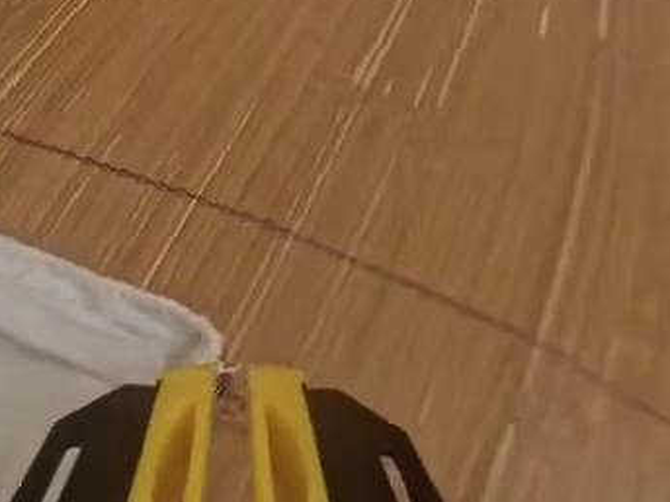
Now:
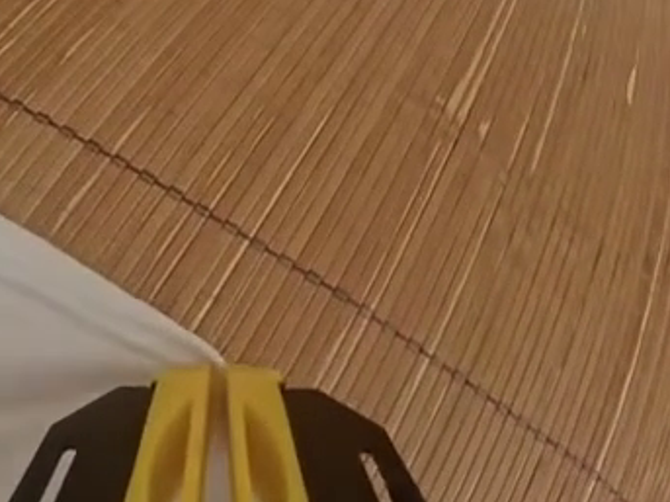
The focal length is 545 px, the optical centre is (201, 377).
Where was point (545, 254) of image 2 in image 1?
[458, 169]
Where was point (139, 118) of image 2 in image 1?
[118, 136]
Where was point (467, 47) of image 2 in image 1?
[372, 31]
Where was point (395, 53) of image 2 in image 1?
[308, 51]
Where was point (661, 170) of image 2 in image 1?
[584, 84]
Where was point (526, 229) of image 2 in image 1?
[435, 153]
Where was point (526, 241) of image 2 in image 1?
[436, 162]
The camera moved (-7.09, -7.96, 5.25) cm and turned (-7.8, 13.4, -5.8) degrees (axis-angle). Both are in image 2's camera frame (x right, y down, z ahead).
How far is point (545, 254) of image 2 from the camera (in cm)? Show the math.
Same point in image 1: (458, 169)
Lens distortion: too large to triangulate
Depth by eye ≈ 21.8 cm
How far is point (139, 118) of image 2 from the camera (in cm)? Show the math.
Same point in image 1: (118, 136)
Lens distortion: too large to triangulate
Depth by eye ≈ 20.1 cm
